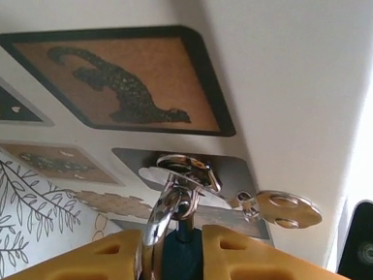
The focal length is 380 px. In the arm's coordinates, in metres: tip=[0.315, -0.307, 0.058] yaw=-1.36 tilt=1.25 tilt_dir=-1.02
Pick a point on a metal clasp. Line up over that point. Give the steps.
Metal clasp: at (190, 168)
Spot straight below the gripper: (16, 222)
Error right in the picture ≈ -0.010 m, after correcting for the viewing angle (in raw pixels, the point is right of the landing spot)
Error up in the picture ≈ 0.024 m
Picture right, in the arm's axes = (cos(yaw), sin(yaw)) = (cos(-1.36), sin(-1.36)) = (0.209, -0.978)
Picture up, in the arm's axes = (-sin(yaw), cos(yaw)) = (0.978, 0.209)
Move = error right × picture right + error up × picture up = -0.010 × (0.209, -0.978) + 0.024 × (0.978, 0.209) = (0.021, 0.015) m
Target = tip + move = (0.315, -0.307) + (0.021, 0.015) = (0.336, -0.292) m
Distance to move = √(0.021² + 0.015²) = 0.026 m
Lined up before moving (within 0.02 m)? 0.026 ≥ 0.02, so no
